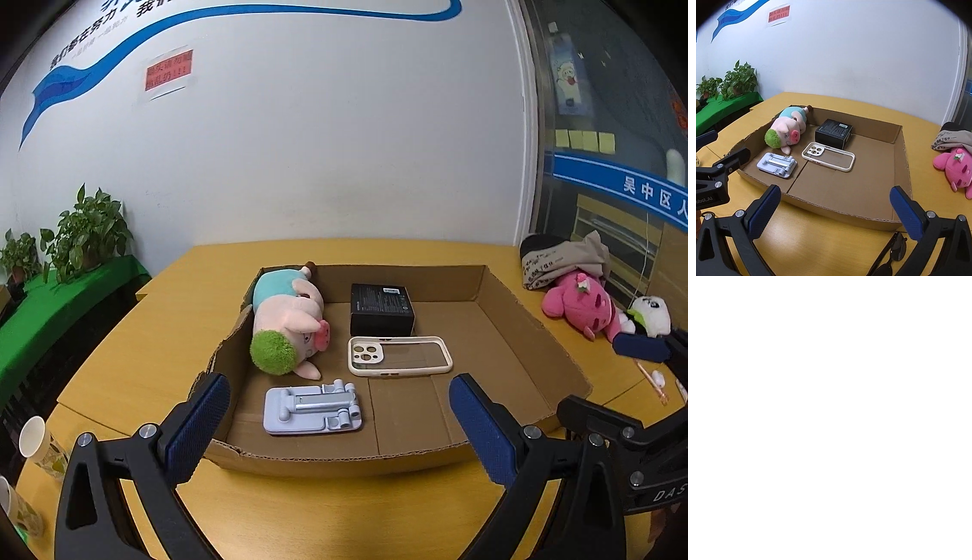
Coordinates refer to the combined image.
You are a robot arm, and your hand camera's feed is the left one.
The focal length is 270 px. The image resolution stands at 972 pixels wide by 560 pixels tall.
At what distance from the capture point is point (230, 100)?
659mm

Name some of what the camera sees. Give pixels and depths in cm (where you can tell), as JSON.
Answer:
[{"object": "pink plush", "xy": [580, 304]}, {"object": "white phone case", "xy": [400, 355], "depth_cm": 37.8}, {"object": "black box", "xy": [382, 308], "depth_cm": 41.4}, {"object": "panda plush", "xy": [650, 317]}, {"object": "pig plush", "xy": [288, 323], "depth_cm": 30.7}, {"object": "grey phone stand", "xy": [311, 407], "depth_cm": 26.9}]

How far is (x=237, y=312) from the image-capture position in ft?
1.62

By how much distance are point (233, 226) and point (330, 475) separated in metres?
0.89

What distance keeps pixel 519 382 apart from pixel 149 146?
128.7cm

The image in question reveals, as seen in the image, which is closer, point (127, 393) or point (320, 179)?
point (127, 393)

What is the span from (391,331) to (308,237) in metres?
0.61

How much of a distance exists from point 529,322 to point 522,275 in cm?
43.8

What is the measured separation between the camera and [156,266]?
94.3 cm

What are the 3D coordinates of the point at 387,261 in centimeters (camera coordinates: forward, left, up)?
(73.4, -13.2, 10.1)

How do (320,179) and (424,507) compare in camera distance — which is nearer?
(424,507)

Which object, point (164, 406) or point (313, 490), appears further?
point (164, 406)

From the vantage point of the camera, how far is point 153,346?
38.4 cm

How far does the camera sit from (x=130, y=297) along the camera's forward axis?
0.92 m

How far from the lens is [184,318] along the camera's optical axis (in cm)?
47.1

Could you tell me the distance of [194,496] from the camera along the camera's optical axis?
18.3cm

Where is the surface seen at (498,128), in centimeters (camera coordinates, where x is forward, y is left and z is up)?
(70.9, -59.4, 63.0)

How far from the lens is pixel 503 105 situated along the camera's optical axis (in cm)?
65.7
